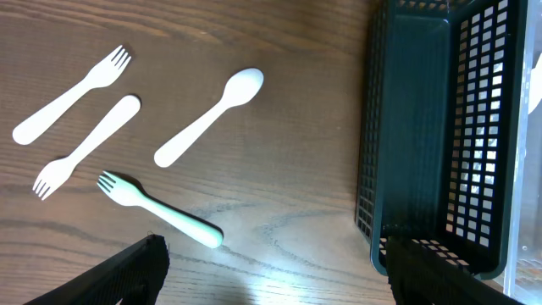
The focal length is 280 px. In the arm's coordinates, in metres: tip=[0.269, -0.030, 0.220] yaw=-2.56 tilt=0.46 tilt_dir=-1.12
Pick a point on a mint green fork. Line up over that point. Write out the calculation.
Mint green fork: pixel (121, 191)
Where the gripper would land: (259, 181)
Offset right in the image ≈ -0.156 m
Offset up in the image ≈ -0.012 m
Image right, in the arm's axes = (cos(yaw), sin(yaw)) = (cos(-2.56), sin(-2.56)) = (-0.836, -0.549)
Image up, in the arm's axes = (-sin(yaw), cos(yaw)) = (0.549, -0.836)
Move = offset right × image right + offset up × image up = -0.156 × (-0.836, -0.549) + (-0.012) × (0.549, -0.836) = (0.124, 0.096) m
New position = tip + move = (0.269, -0.030) + (0.124, 0.096) = (0.393, 0.066) m
Distance to move = √(0.124² + 0.096²) = 0.157 m
Already lined up (within 0.02 m)? 0.157 ≥ 0.02, so no
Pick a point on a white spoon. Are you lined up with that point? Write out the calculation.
White spoon: pixel (243, 85)
Where the gripper would land: (259, 181)
Offset right in the image ≈ -0.021 m
Offset up in the image ≈ 0.111 m
Image right, in the arm's axes = (cos(yaw), sin(yaw)) = (cos(-2.56), sin(-2.56)) = (-0.836, -0.549)
Image up, in the arm's axes = (-sin(yaw), cos(yaw)) = (0.549, -0.836)
Move = offset right × image right + offset up × image up = -0.021 × (-0.836, -0.549) + 0.111 × (0.549, -0.836) = (0.078, -0.081) m
New position = tip + move = (0.269, -0.030) + (0.078, -0.081) = (0.347, -0.111) m
Distance to move = √(0.078² + (-0.081)²) = 0.112 m
Lined up (within 0.02 m)? 0.112 ≥ 0.02, so no
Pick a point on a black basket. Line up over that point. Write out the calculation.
Black basket: pixel (445, 52)
Where the gripper would land: (259, 181)
Offset right in the image ≈ 0.221 m
Offset up in the image ≈ 0.158 m
Image right, in the arm's axes = (cos(yaw), sin(yaw)) = (cos(-2.56), sin(-2.56)) = (-0.836, -0.549)
Image up, in the arm's axes = (-sin(yaw), cos(yaw)) = (0.549, -0.836)
Move = offset right × image right + offset up × image up = 0.221 × (-0.836, -0.549) + 0.158 × (0.549, -0.836) = (-0.098, -0.253) m
New position = tip + move = (0.269, -0.030) + (-0.098, -0.253) = (0.171, -0.283) m
Distance to move = √((-0.098)² + (-0.253)²) = 0.271 m
Already lined up (within 0.02 m)? 0.271 ≥ 0.02, so no
